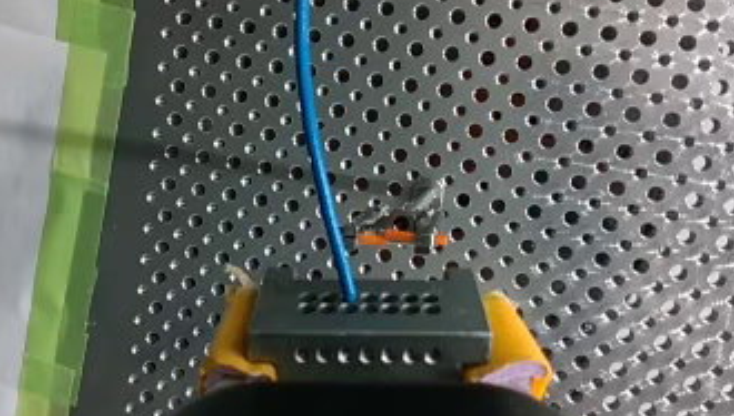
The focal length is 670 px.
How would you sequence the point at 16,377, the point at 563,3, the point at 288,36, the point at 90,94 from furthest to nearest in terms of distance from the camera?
1. the point at 16,377
2. the point at 90,94
3. the point at 288,36
4. the point at 563,3

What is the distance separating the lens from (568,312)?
37.9 centimetres

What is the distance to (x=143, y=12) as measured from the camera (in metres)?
0.403

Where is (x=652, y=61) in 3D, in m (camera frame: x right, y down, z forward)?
(0.151, -0.077, 0.357)

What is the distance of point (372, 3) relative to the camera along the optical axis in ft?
1.242

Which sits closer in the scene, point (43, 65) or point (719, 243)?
point (719, 243)

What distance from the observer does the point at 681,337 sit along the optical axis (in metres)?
0.370

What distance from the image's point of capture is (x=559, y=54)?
36.4 cm

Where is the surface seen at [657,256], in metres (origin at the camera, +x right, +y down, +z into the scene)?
(0.158, 0.027, 0.368)

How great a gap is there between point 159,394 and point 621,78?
33.8 cm

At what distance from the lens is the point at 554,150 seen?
371 mm

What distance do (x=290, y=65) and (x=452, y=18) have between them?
9.6 centimetres

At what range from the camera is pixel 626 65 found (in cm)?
35.9

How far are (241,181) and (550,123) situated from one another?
0.183 metres

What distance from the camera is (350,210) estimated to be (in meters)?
0.395

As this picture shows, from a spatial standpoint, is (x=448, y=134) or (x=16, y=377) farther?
(x=16, y=377)

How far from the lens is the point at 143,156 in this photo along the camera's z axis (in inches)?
16.32

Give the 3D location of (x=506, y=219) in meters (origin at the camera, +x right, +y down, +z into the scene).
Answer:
(0.079, 0.006, 0.379)

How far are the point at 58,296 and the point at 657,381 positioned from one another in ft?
1.214

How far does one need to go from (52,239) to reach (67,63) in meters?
0.112

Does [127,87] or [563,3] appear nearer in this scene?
[563,3]

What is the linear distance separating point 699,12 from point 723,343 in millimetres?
177

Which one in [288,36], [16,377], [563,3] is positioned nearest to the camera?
[563,3]
